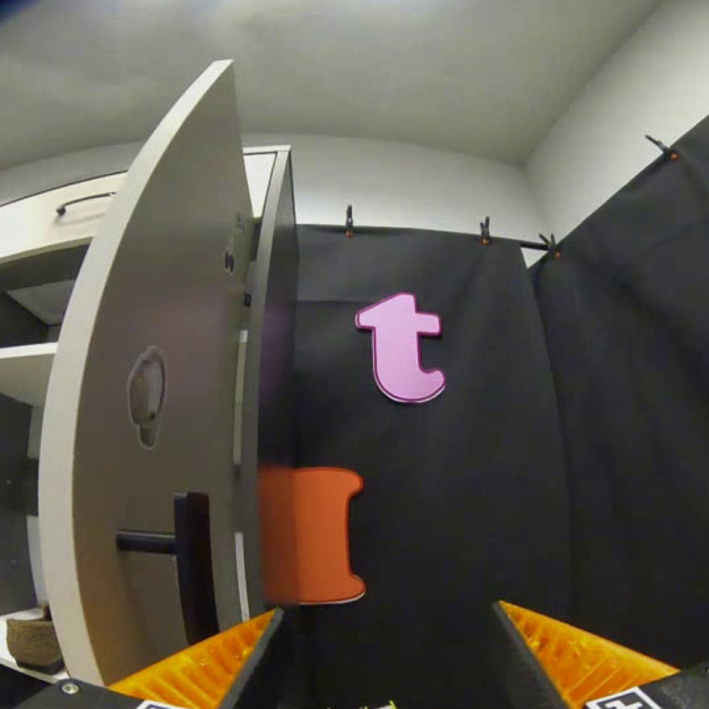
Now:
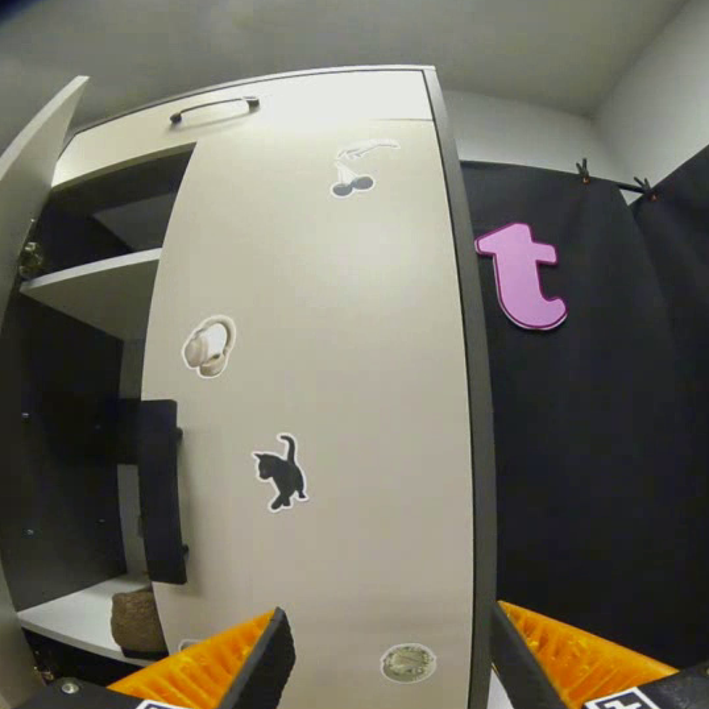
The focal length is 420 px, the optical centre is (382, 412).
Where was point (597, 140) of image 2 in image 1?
[524, 191]
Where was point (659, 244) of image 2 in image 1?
[553, 306]
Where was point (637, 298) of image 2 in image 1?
[523, 365]
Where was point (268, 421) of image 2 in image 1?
hidden
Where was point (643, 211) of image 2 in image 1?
[545, 270]
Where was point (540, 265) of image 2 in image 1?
[422, 336]
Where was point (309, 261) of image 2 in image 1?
hidden
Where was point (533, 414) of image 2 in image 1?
[401, 485]
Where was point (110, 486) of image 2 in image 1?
[19, 533]
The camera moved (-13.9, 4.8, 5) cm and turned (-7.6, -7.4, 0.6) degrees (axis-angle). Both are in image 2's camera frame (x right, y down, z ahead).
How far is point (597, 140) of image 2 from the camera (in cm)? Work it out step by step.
Same point in image 1: (524, 191)
Lens distortion: too large to triangulate
Estimated depth ≈ 135.5 cm
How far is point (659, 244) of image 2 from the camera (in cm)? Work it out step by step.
Same point in image 1: (553, 306)
Lens distortion: too large to triangulate
Estimated depth ≈ 80.3 cm
